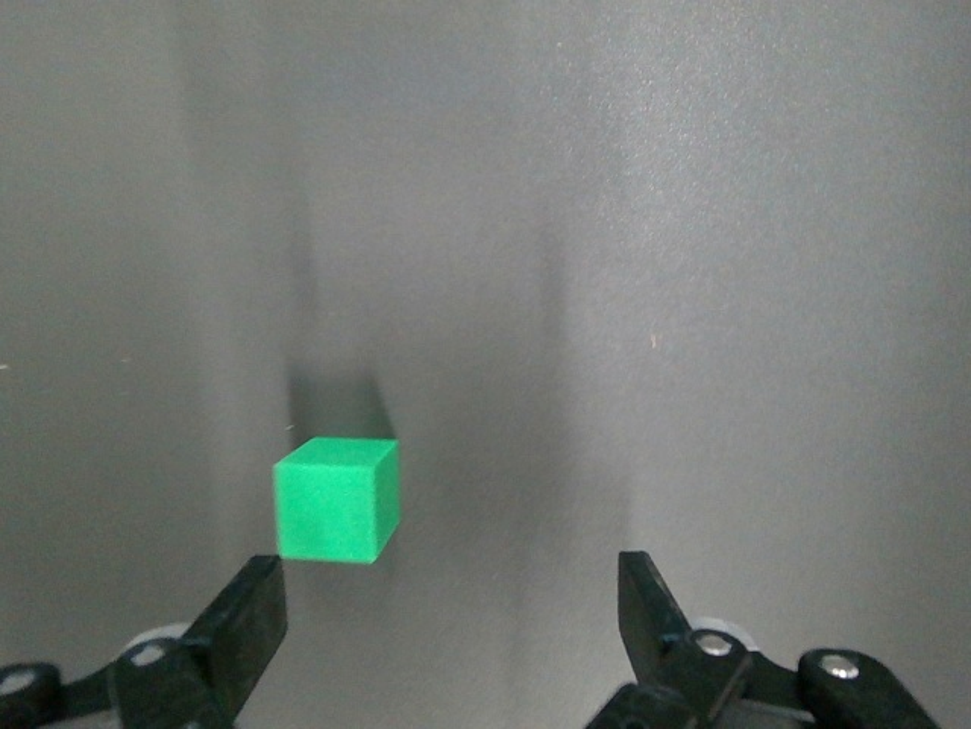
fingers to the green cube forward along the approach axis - 3 cm
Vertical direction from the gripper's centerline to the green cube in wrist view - up
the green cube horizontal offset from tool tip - left by 4 cm
